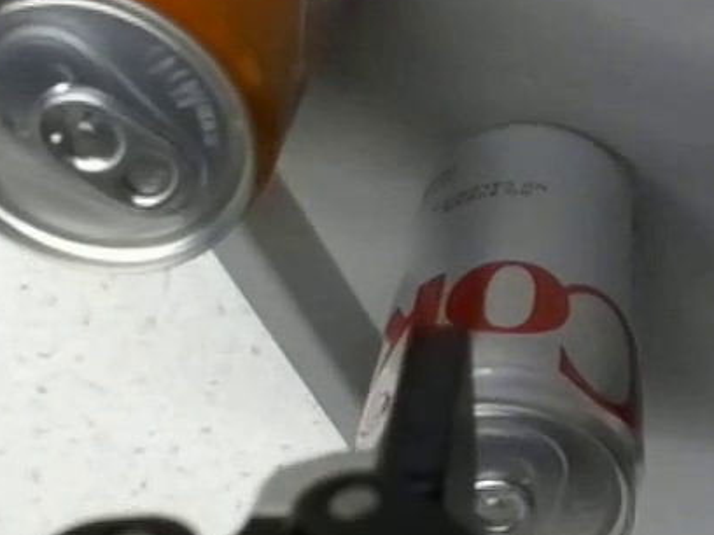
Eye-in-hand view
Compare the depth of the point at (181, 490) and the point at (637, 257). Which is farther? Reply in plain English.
For the point at (181, 490) versus the point at (637, 257), the deeper object is the point at (181, 490).

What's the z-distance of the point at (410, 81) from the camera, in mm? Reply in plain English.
Along the camera's viewing axis, the point at (410, 81) is 314 millimeters out.

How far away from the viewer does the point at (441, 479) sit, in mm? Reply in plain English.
The depth at the point at (441, 479) is 121 millimeters.

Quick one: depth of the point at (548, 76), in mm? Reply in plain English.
Judging by eye, the point at (548, 76) is 306 millimeters from the camera.

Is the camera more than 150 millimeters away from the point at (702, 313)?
yep

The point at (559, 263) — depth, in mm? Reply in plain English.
The distance from the camera to the point at (559, 263) is 265 millimeters.

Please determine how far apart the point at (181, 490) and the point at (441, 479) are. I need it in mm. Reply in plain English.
The distance of the point at (181, 490) from the point at (441, 479) is about 310 millimeters.

